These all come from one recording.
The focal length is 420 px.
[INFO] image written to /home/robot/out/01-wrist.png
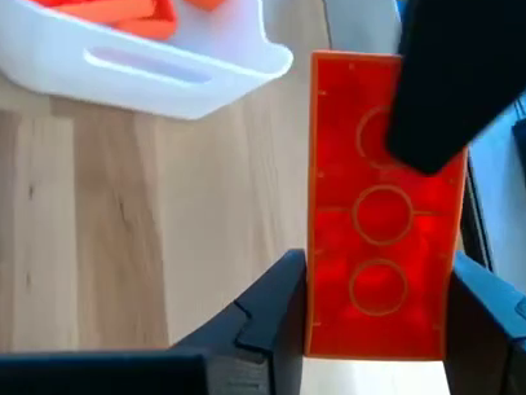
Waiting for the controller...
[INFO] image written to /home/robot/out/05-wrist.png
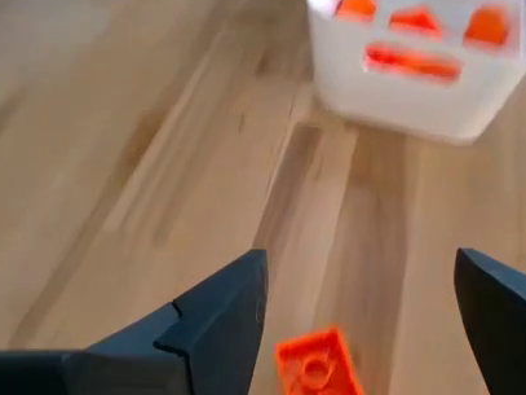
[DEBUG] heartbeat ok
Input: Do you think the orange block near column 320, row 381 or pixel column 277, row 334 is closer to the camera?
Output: The orange block near column 320, row 381.
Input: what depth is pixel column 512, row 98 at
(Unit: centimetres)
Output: About 28.9 centimetres.
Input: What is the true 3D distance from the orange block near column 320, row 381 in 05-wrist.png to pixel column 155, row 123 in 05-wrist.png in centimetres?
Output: About 19.7 centimetres.
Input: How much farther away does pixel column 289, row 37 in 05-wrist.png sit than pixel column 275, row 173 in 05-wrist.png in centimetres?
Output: About 7.3 centimetres.
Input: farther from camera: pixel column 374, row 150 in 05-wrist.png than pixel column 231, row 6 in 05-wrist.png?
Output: Nope.
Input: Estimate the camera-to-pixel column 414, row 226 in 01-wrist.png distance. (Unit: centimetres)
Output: About 8.1 centimetres.
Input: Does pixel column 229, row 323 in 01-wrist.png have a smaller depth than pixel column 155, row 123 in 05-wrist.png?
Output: Yep.
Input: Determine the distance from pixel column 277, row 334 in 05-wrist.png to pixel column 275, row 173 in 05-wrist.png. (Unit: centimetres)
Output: About 10.0 centimetres.
